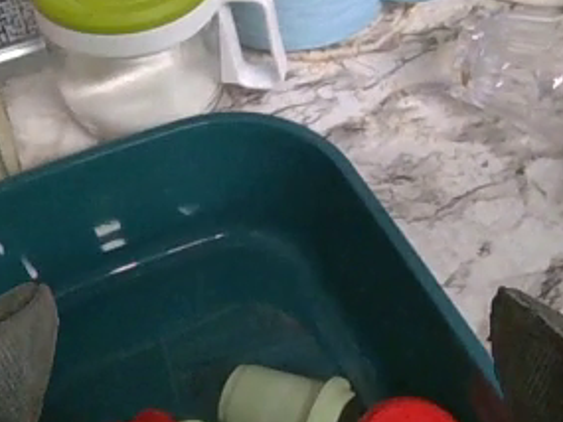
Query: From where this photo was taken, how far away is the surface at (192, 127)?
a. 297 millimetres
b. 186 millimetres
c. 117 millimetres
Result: a
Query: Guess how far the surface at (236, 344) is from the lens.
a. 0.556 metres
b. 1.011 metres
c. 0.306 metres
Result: c
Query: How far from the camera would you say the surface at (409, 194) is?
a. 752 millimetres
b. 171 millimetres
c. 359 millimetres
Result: c
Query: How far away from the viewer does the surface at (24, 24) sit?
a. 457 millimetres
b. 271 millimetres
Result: a
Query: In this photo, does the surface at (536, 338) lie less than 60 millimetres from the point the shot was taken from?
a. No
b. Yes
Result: a
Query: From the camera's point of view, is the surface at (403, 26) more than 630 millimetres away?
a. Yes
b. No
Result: b
